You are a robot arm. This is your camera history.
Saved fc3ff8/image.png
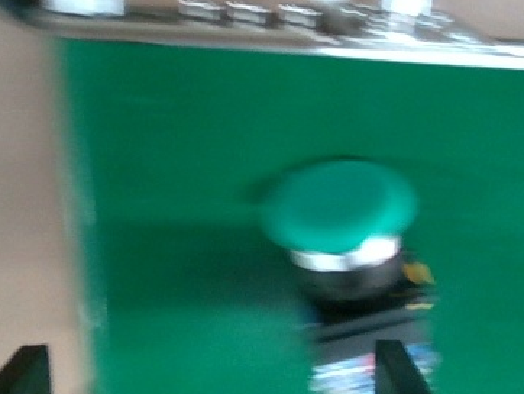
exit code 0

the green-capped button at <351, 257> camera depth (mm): 182
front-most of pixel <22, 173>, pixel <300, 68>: pixel <300, 68>
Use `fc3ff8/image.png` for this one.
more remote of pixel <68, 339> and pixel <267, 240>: pixel <68, 339>
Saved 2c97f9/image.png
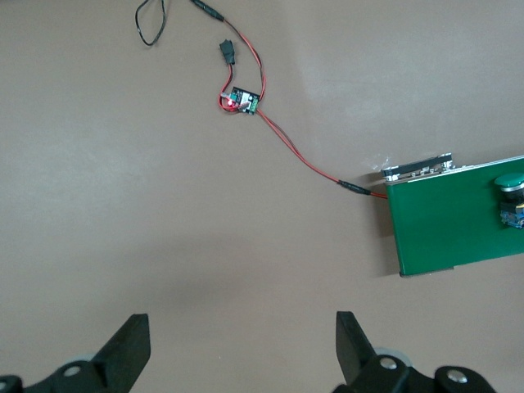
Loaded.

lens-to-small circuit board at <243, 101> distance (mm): 541
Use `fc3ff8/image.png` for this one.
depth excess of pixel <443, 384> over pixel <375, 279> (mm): 35
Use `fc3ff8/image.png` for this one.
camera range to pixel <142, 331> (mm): 209
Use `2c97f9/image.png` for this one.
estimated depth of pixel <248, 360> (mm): 607
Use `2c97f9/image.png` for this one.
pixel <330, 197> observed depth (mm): 566
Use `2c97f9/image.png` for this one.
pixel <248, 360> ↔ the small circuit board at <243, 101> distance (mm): 481
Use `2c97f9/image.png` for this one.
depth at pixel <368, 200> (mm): 564
